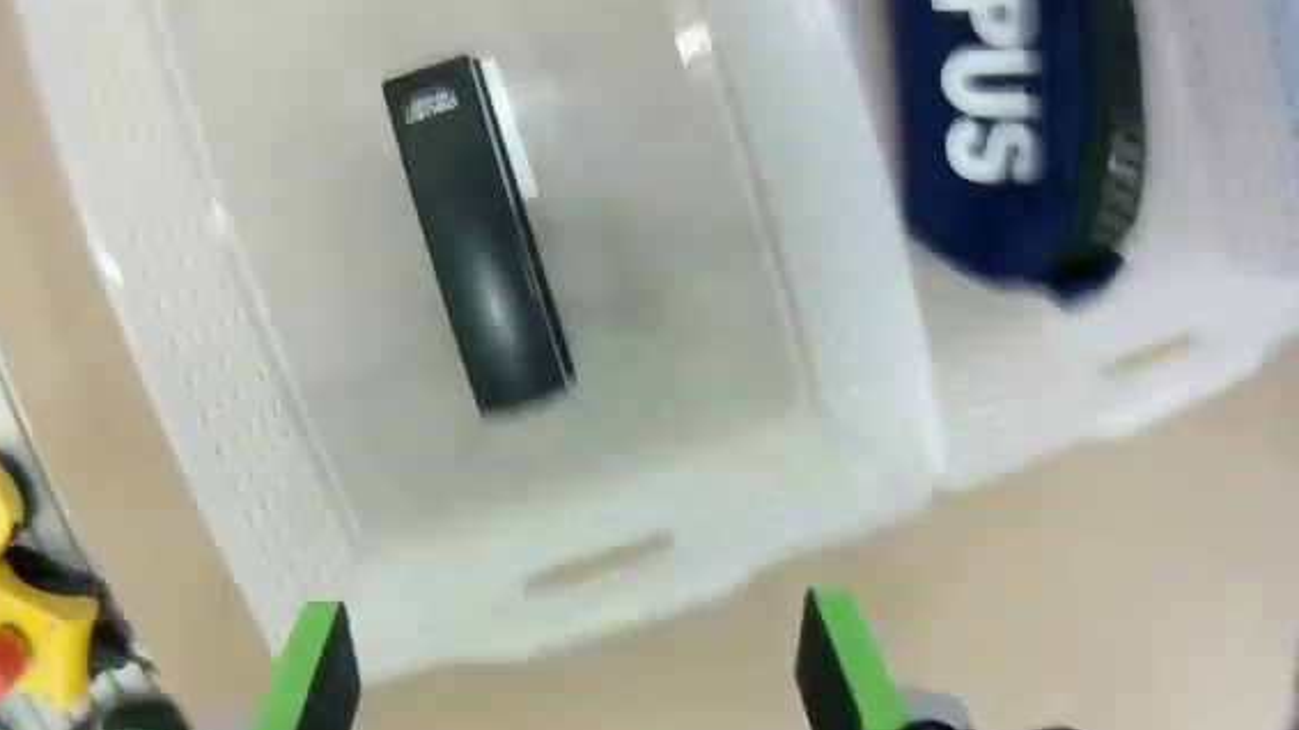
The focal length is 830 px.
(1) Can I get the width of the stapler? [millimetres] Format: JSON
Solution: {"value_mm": 32}
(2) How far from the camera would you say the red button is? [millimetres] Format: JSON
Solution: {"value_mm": 395}
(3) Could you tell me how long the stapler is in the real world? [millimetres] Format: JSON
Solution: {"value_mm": 108}
